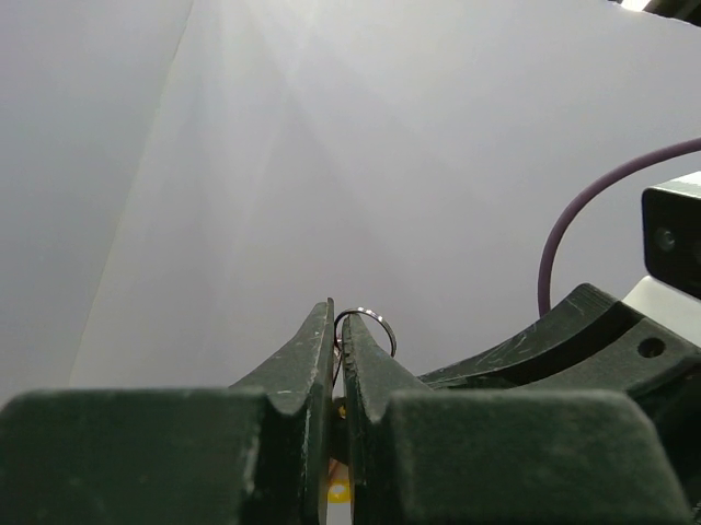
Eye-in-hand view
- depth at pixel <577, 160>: 0.625 meters
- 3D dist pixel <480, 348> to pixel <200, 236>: 0.494 meters
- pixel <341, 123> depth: 0.695 meters
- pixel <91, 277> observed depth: 0.770 meters
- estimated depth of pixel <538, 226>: 0.631 meters
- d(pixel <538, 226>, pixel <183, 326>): 0.601 meters
